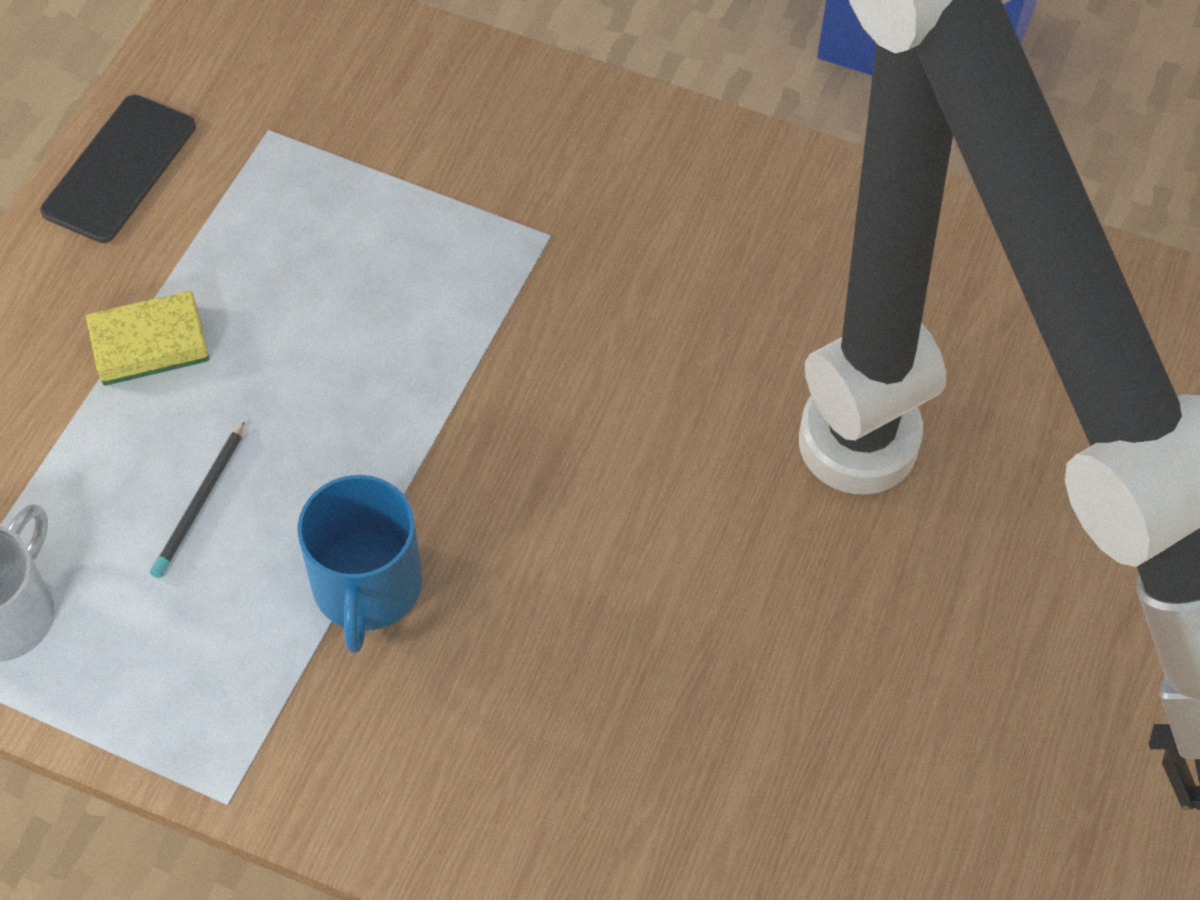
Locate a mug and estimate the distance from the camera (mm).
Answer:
[34, 593], 1467 mm

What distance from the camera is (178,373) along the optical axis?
64.09 inches

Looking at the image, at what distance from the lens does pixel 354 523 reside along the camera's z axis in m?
1.537

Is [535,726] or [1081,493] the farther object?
[535,726]

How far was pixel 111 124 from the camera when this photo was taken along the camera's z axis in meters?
1.748

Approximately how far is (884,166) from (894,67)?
88 millimetres

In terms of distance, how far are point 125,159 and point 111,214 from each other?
0.059 meters

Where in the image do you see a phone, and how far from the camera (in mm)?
[118, 168], 1724 mm

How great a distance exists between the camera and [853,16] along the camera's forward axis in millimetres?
2798

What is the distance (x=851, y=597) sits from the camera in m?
1.537

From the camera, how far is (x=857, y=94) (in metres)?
2.870

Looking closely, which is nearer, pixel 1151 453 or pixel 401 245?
pixel 1151 453

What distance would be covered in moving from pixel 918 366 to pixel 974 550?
168 mm

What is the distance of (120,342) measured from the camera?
5.289 ft

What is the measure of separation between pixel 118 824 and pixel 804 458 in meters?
1.107

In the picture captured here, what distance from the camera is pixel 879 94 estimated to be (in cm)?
124.6

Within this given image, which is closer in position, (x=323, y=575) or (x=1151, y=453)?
(x=1151, y=453)

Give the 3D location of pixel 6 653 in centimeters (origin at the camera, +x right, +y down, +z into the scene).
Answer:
(-44.2, 15.1, 148.9)

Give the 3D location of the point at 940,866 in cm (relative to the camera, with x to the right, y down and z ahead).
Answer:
(24.3, 29.8, 143.1)
